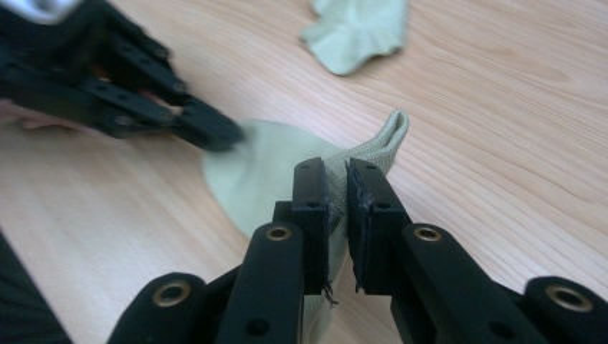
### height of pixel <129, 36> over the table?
2.6 in

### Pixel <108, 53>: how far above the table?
2.6 in

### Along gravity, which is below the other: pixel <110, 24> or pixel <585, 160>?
Pixel <585, 160>

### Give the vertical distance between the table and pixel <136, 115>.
2.0 in

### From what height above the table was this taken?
7.3 in

